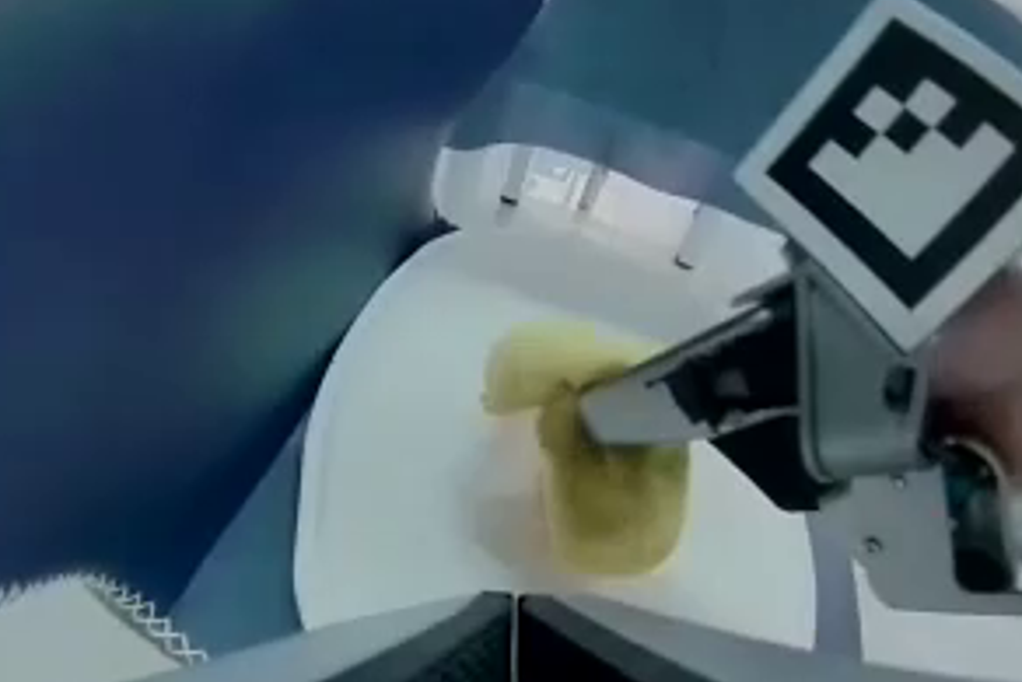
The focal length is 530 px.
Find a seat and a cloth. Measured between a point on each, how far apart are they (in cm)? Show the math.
Seat: pixel (407, 505), depth: about 25.1 cm
Cloth: pixel (600, 494), depth: about 21.9 cm
Gap across the image: about 9.0 cm
Depth gap = 25.1 - 21.9 = 3.2 cm
Distance = sqrt(gap across the image^2 + depth gap^2) = sqrt(9.0^2 + 3.2^2) = 9.6 cm
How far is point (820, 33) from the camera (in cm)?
38.3
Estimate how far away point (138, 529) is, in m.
0.173
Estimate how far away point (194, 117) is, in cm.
15.4
